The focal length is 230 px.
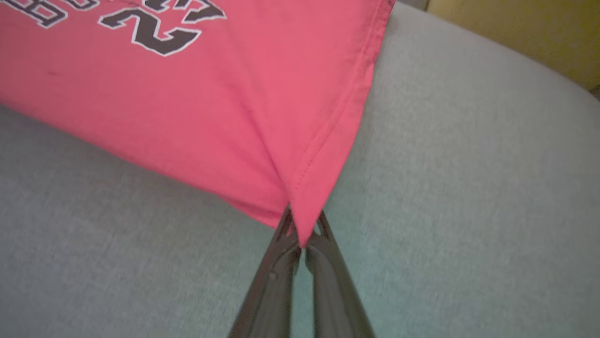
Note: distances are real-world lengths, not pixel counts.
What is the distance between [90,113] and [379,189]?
0.736 ft

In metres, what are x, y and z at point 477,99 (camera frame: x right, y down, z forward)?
(0.185, -0.092, 0.236)

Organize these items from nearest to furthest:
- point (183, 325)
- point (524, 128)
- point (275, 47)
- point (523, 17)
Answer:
point (183, 325) < point (275, 47) < point (524, 128) < point (523, 17)

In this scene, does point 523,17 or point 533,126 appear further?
point 523,17

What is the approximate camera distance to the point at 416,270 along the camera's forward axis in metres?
0.16

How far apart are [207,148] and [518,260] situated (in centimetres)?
24.9

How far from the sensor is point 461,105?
229 millimetres

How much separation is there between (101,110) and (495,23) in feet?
1.65

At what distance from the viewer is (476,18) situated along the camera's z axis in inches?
13.31

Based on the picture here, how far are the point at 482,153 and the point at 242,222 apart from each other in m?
0.22

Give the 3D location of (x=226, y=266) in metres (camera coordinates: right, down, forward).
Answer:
(-0.049, 0.053, 0.155)

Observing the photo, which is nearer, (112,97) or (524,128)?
(112,97)

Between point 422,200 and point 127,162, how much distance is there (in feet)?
0.75

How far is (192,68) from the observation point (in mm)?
184

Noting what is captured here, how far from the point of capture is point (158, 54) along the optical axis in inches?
7.37

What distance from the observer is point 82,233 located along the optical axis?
15.4 cm

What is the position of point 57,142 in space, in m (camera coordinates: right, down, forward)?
(-0.187, -0.035, 0.171)

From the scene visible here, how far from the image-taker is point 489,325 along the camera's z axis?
156mm

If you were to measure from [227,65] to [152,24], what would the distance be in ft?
0.29

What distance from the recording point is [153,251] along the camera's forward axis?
0.15 m

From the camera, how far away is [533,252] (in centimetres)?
17.9

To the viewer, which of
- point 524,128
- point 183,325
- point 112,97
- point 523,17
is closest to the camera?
point 183,325

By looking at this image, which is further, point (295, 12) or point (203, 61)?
point (295, 12)
